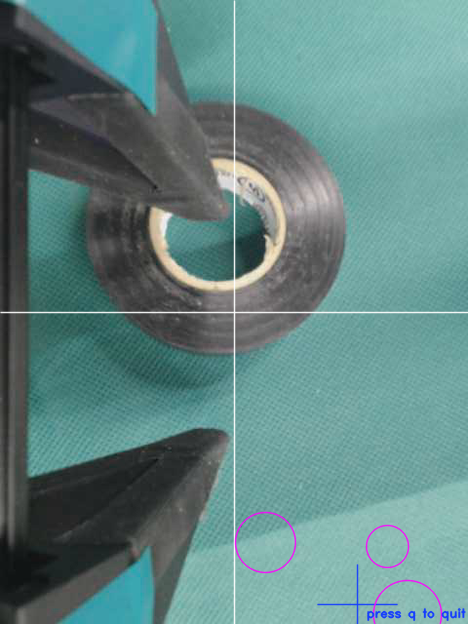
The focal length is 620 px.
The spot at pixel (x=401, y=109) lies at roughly 0.193 m from the camera.
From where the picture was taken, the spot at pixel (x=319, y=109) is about 0.191 m away.
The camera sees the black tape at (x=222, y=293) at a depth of 0.163 m.
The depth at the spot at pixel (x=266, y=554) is 0.173 m.
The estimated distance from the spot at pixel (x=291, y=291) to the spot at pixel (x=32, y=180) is 0.083 m.
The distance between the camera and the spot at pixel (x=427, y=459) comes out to 0.180 m.
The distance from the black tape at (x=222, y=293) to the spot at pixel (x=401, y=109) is 0.086 m.
